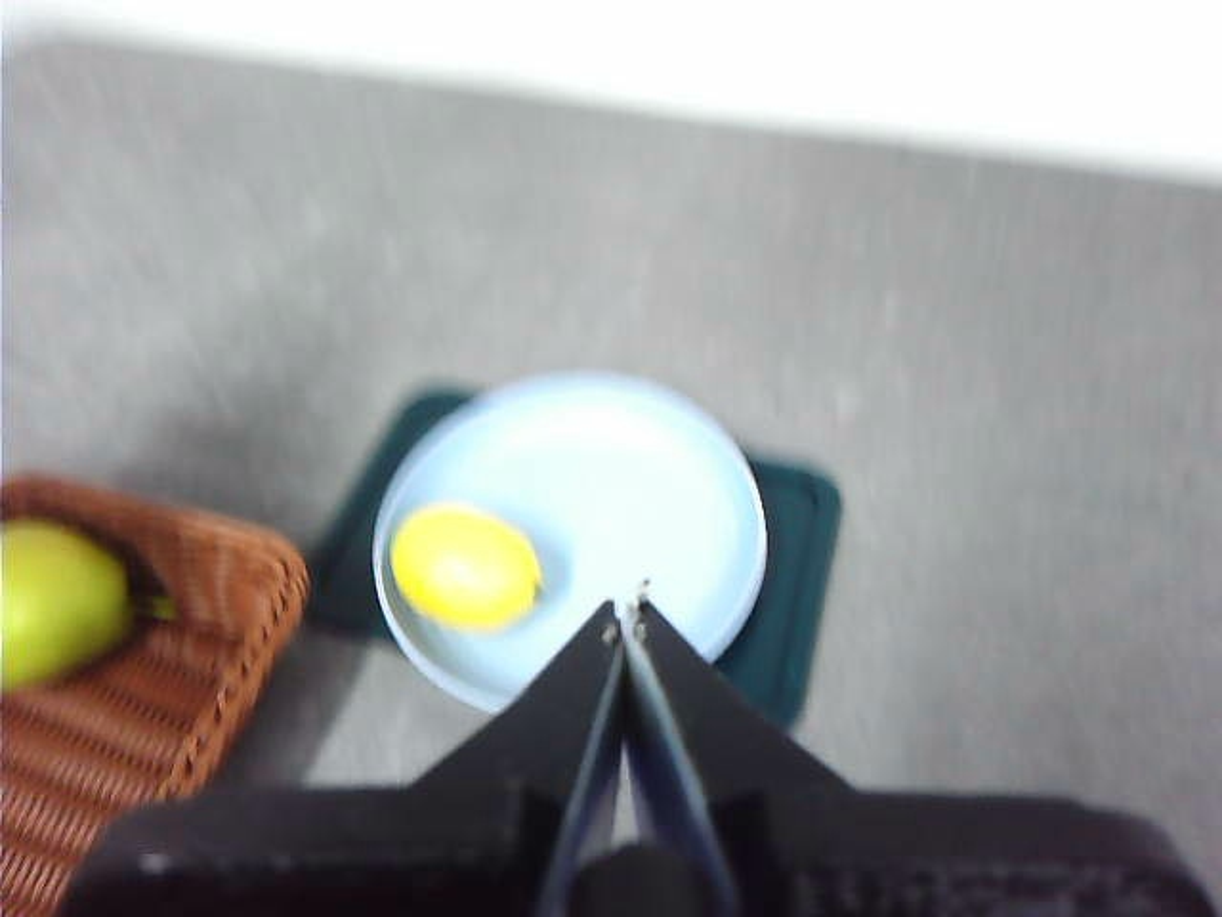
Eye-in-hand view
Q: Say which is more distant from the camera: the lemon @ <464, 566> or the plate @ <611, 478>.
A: The plate, it's more distant.
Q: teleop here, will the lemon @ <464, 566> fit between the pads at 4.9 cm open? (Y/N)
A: N
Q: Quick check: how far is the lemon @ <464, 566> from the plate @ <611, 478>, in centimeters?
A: Best guess: 11.2 cm.
